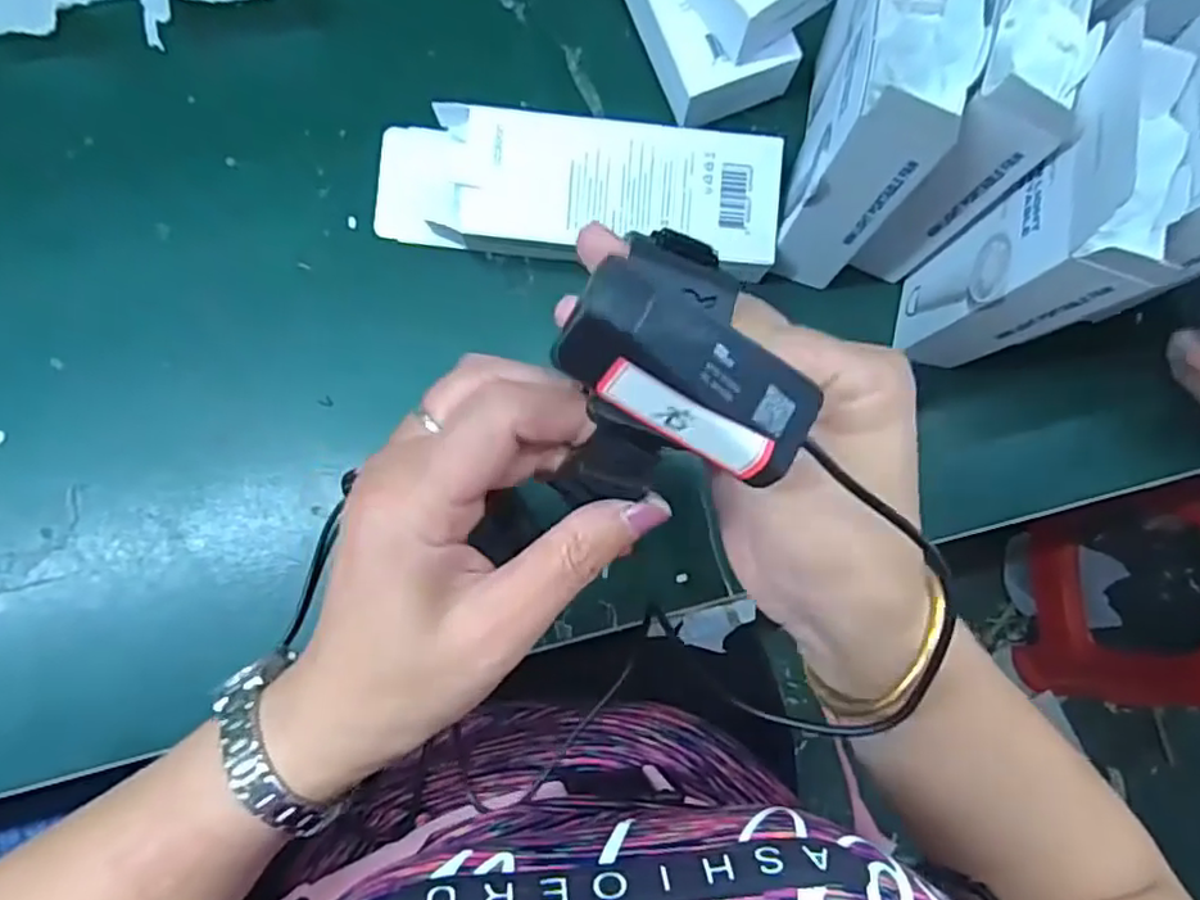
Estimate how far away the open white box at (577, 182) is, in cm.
40.3
